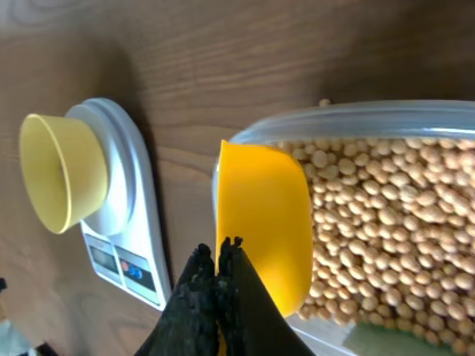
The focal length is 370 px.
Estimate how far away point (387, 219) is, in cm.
16.6
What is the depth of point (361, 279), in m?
0.176
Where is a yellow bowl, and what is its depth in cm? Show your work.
Location: (63, 160)
Edges: (46, 116), (81, 219)
Size in the image = sqrt((81 - 46)^2 + (219 - 116)^2) = 109 px
Actual size: about 10.2 cm
Distance = focal length * actual size / size in the image = 370 * 10.2 / 109 = 34.6 cm
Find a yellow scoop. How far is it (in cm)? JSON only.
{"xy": [264, 208], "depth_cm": 11.6}
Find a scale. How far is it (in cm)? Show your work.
Location: (122, 231)
Edges: (99, 98), (131, 294)
Size in the image = sqrt((131 - 99)^2 + (294 - 98)^2) = 199 px
Actual size: about 22.1 cm
Distance = focal length * actual size / size in the image = 370 * 22.1 / 199 = 41.1 cm
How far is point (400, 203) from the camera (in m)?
0.164
